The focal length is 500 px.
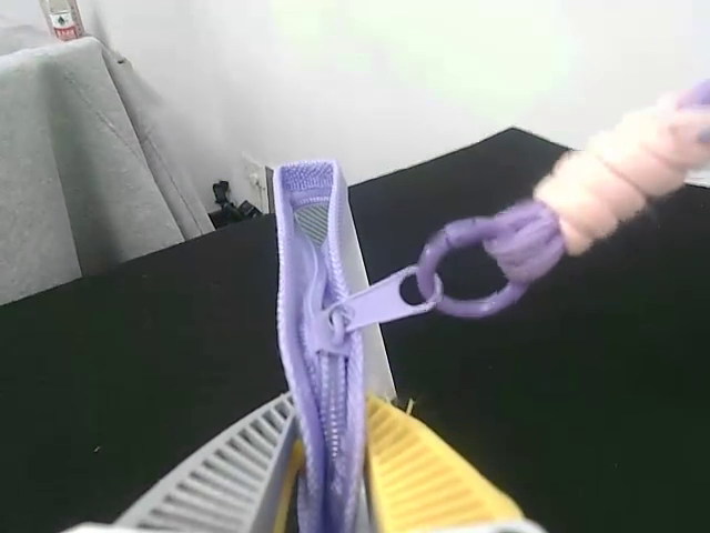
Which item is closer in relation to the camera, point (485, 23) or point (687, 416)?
point (687, 416)

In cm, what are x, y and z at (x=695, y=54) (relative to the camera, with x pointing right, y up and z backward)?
(41.8, 24.6, -59.6)

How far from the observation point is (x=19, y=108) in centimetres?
58.2

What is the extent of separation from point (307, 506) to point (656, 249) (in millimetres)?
466

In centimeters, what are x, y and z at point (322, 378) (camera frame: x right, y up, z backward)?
(-0.6, -3.2, -14.1)

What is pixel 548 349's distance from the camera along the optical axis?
38.4cm

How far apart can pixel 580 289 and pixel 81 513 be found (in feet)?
1.332

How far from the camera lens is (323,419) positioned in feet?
0.446

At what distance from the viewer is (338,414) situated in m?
0.137

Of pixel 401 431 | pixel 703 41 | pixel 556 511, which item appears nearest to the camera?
pixel 401 431

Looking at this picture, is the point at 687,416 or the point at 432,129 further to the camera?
the point at 432,129

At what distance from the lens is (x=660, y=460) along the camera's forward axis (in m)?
0.311

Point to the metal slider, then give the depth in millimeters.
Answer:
(333, 324), 151 millimeters

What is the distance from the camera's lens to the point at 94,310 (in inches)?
17.68

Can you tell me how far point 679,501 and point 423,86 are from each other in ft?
2.775

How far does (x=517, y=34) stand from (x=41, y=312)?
743 mm

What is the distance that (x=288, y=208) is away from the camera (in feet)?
0.580

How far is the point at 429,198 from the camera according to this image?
1.877 feet
